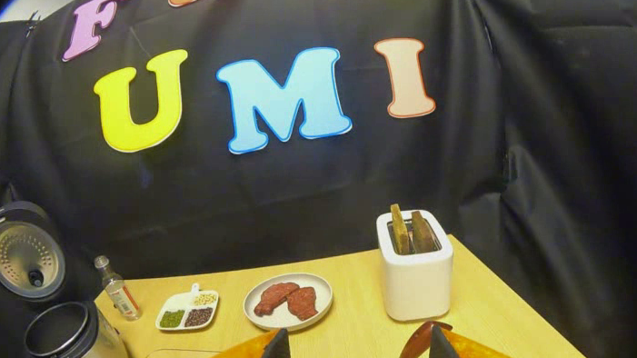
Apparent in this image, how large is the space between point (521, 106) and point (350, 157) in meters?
0.613

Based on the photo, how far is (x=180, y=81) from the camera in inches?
30.35

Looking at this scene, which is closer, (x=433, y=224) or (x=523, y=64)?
(x=433, y=224)

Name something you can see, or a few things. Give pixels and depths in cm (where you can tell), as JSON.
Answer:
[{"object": "cooker", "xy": [75, 350]}, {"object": "small bottle", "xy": [119, 290], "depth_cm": 54.5}, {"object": "white toaster", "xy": [415, 272], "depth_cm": 44.0}]

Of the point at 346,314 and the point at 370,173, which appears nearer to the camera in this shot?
the point at 346,314

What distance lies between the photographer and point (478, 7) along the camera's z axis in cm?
82.0

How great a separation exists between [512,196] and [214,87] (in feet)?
3.306

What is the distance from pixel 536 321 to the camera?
364mm

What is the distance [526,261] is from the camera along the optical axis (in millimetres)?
734

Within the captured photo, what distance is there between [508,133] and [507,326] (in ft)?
2.452

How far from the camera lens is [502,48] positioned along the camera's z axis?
787 mm

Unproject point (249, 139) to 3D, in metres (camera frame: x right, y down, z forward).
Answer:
(-0.203, -0.133, 0.838)

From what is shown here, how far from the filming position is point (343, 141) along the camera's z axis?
88.0 centimetres

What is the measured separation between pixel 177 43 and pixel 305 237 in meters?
0.832

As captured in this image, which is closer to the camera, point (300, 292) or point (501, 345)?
point (501, 345)

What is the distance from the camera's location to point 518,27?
2.277 feet

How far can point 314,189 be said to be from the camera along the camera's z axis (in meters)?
0.889

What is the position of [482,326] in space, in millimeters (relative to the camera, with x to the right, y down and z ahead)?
(290, 297, 403)
